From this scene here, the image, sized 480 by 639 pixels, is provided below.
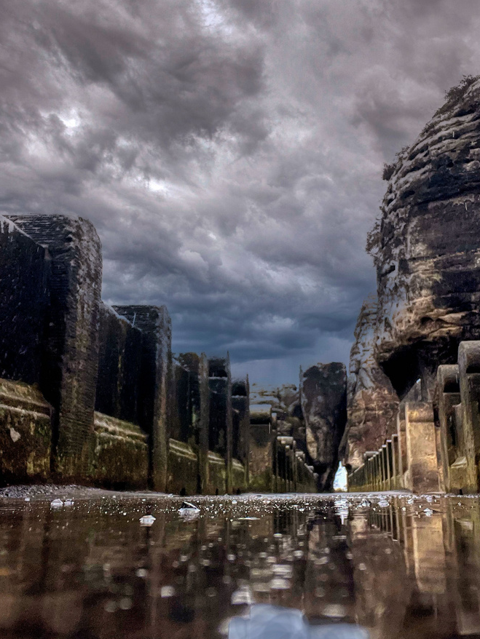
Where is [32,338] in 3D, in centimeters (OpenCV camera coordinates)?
(-250, 22, 688)

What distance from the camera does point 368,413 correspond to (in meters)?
31.5

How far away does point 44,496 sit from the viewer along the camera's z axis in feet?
16.8

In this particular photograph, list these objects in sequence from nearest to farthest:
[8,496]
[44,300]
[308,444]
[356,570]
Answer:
1. [356,570]
2. [8,496]
3. [44,300]
4. [308,444]

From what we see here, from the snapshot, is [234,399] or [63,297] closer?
[63,297]

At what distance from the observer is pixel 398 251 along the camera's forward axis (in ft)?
54.9

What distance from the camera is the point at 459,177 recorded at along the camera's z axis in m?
15.8

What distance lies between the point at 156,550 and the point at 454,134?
1747 cm

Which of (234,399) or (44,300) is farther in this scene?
(234,399)

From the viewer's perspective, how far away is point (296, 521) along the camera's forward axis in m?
2.32

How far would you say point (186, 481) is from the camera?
12416mm

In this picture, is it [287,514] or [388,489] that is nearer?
[287,514]

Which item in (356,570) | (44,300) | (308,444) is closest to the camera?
(356,570)

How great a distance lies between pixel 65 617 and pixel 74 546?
32.5 inches

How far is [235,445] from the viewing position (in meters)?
19.6

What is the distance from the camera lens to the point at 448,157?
16.1 meters

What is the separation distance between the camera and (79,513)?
2836 millimetres

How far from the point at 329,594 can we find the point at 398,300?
52.8 ft

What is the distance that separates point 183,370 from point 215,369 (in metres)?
3.44

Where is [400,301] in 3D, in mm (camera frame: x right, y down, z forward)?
(4608, -513, 16063)

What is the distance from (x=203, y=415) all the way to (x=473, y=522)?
1239 cm

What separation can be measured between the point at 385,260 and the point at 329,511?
15436mm

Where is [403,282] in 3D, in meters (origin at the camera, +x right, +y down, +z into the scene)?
(4.71, -1.08, 16.10)
